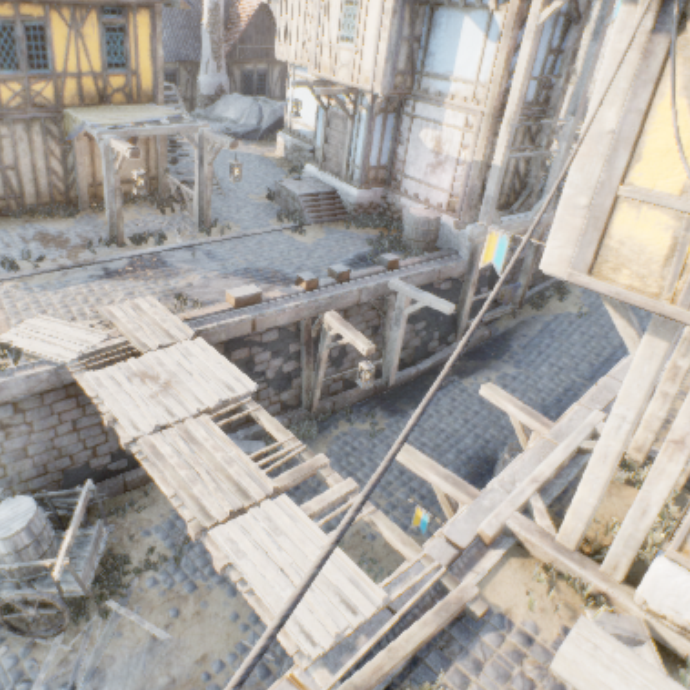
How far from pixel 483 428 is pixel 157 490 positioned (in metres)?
8.43

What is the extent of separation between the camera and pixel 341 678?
6559 millimetres

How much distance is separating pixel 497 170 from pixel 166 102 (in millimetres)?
12868

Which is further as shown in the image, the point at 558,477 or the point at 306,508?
the point at 558,477

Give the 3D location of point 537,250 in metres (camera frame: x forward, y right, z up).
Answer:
(18.76, 5.77, 2.98)

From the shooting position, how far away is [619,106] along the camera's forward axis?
18.5 ft

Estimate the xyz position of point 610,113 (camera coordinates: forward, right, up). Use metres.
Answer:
(5.70, 2.43, 2.18)

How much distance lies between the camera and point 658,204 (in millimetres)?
5697

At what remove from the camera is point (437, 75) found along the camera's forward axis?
1638cm

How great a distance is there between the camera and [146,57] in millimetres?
16615

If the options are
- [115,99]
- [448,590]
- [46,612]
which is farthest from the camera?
[115,99]

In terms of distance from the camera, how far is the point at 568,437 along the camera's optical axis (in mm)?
10433

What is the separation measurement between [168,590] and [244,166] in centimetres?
1732

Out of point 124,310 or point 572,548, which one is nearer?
point 572,548

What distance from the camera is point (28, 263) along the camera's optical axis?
45.4ft

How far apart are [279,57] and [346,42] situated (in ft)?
21.0

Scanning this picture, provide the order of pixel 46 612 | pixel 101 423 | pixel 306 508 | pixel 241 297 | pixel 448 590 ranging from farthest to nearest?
pixel 241 297 > pixel 101 423 > pixel 46 612 > pixel 306 508 > pixel 448 590

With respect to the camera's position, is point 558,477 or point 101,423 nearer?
point 558,477

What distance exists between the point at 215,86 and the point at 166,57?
2.76 m

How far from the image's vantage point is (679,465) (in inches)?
276

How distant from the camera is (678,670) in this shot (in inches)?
294

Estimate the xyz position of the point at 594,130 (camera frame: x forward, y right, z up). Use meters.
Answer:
(5.84, 2.33, 2.08)

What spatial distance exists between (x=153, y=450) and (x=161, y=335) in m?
3.38
